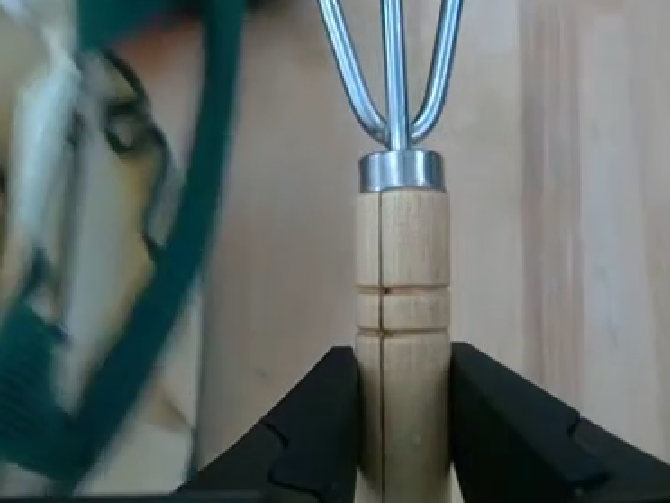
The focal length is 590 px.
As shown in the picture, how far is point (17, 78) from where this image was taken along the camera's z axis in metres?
0.200

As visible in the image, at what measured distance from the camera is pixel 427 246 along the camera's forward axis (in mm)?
95

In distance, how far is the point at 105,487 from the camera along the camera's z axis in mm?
195

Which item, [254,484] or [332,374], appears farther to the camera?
[332,374]

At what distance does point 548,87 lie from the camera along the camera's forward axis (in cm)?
26.3

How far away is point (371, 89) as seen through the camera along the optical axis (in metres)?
0.282

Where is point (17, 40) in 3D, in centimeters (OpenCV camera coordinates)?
(-10.3, -6.8, 19.0)

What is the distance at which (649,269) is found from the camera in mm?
223

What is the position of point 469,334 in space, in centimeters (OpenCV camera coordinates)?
(5.3, 3.3, 22.8)

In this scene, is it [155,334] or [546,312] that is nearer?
[155,334]

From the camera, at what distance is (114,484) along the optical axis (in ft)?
0.650

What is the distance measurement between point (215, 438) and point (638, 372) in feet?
0.534

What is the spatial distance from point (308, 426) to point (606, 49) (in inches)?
10.12

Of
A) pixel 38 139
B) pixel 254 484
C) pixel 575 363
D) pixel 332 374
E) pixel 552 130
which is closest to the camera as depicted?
pixel 254 484

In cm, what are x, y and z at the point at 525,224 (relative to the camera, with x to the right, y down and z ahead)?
(7.8, -1.1, 24.0)

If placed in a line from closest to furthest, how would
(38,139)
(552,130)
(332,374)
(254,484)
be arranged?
1. (254,484)
2. (332,374)
3. (38,139)
4. (552,130)

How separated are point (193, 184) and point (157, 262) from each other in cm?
2.2

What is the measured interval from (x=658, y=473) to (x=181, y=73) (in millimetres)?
298

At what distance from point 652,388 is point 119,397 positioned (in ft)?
0.588

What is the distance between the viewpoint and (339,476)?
0.229ft

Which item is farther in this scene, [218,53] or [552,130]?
[552,130]

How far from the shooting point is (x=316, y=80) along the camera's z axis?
292 mm

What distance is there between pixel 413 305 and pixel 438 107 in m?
0.037
